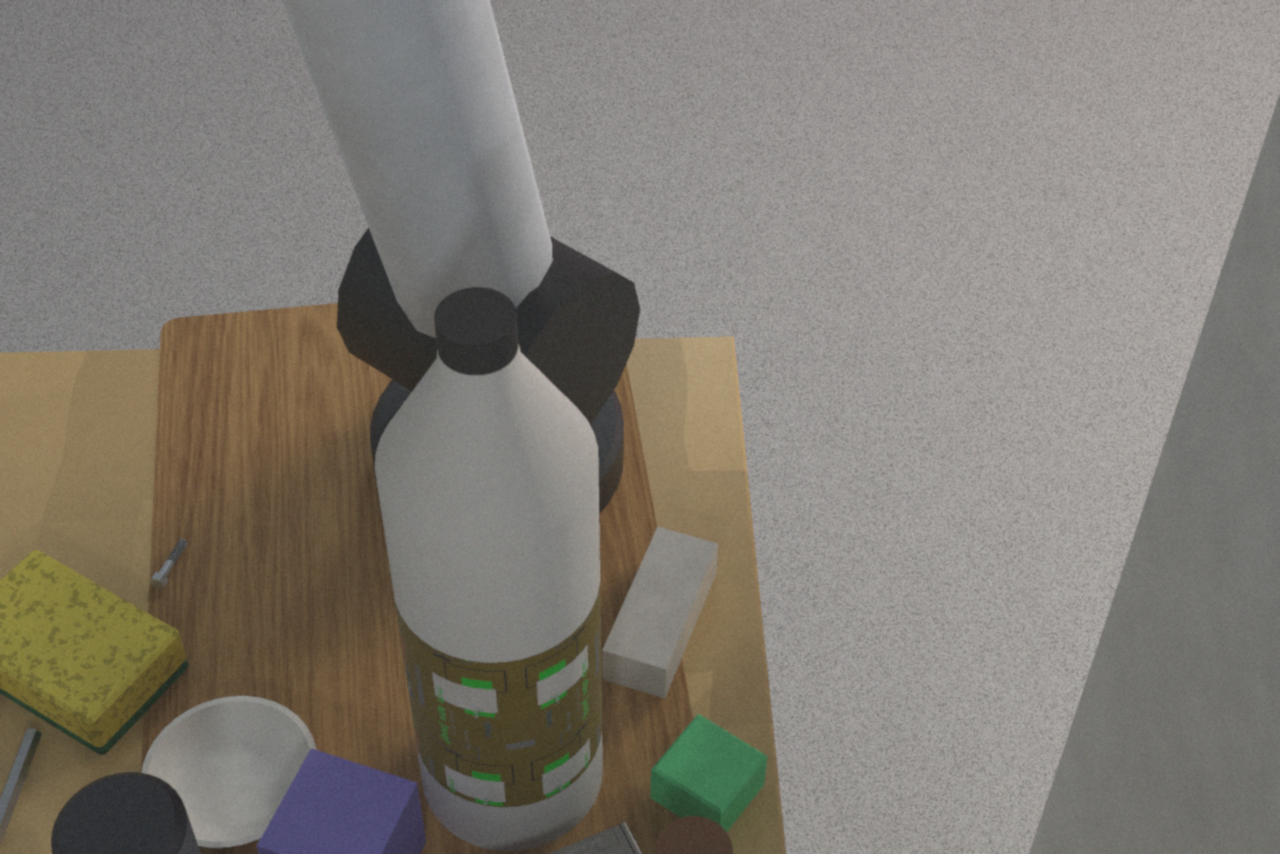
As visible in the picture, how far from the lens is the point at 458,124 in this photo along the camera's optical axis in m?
0.780

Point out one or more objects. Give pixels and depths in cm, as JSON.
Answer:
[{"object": "sponge", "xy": [81, 652], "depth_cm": 91.2}, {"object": "block", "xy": [660, 612], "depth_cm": 93.8}]

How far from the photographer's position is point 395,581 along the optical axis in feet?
2.492

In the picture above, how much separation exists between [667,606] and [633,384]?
0.595 ft

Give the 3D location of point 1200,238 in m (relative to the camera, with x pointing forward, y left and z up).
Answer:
(2.226, -0.672, 0.226)

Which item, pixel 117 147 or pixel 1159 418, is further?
pixel 117 147

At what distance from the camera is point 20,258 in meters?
2.187

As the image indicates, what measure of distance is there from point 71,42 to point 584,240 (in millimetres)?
788

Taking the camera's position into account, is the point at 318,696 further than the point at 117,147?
No

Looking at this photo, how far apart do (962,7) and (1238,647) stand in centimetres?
161.4

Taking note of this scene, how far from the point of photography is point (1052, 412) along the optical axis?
2035 mm

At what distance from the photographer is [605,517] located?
101.2 cm

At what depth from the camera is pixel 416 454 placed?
70.1cm

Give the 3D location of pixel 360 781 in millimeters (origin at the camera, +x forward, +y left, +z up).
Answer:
(840, 126, -160)

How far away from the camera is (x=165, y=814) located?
736 millimetres

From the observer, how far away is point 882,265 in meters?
2.190

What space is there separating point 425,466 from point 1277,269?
0.537 m
